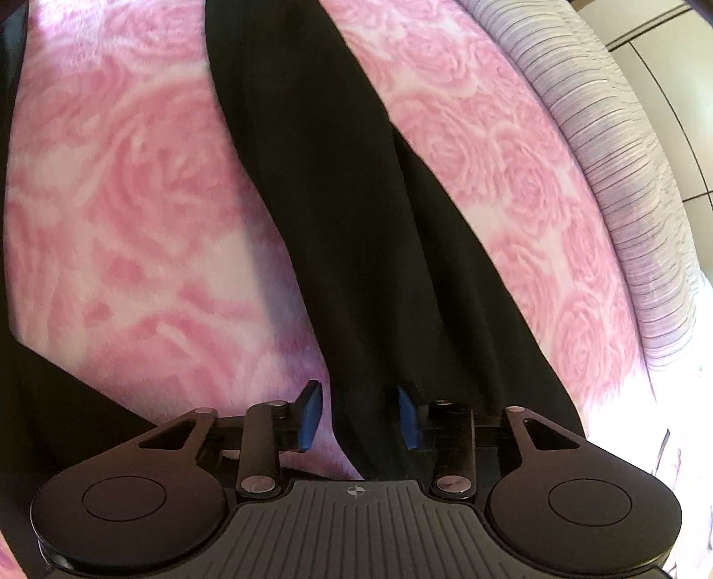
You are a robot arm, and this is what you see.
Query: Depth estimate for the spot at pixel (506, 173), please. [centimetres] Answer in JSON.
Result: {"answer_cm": 28.6}
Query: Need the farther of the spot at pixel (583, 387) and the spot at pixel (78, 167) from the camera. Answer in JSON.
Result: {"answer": "spot at pixel (583, 387)"}
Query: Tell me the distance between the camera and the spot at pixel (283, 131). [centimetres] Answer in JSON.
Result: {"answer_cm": 15.8}
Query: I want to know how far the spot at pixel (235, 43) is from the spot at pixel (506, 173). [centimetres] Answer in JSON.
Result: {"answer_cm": 26.9}
